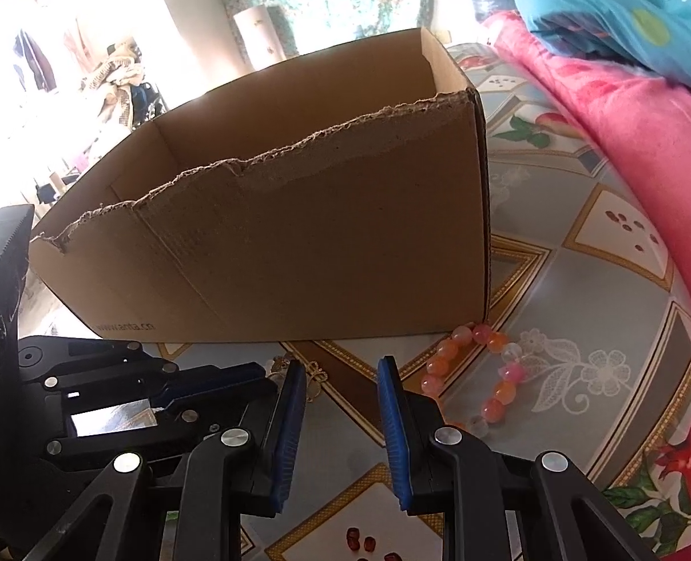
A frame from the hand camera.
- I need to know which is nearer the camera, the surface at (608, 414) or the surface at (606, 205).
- the surface at (608, 414)
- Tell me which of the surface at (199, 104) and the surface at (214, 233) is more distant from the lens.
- the surface at (199, 104)
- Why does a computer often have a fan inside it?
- The fan moves air over the hot parts to keep them from overheating.
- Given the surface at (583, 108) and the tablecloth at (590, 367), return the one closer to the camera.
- the tablecloth at (590, 367)
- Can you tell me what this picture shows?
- A black gripper with blue-lined fingers is held over a patterned tabletop with an open cardboard box, a string of beads and some pink and blue fabric nearby.
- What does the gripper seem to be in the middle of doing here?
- It seems to be reaching toward small jewelry on the table, perhaps to pick it up.
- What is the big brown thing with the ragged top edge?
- It is an open cardboard box with a roughly torn or cut edge.
